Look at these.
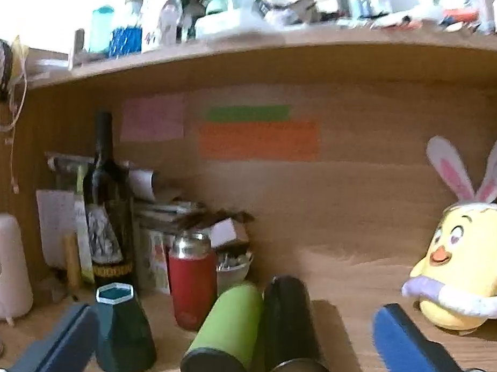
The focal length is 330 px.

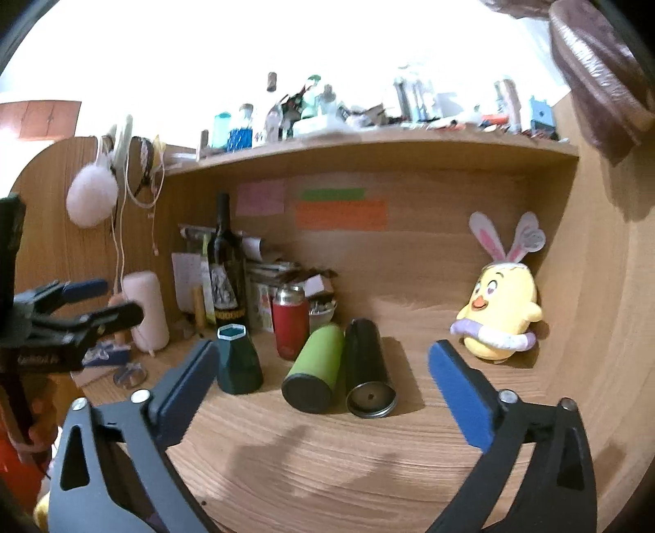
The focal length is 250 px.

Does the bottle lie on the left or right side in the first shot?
left
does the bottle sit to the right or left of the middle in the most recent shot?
left
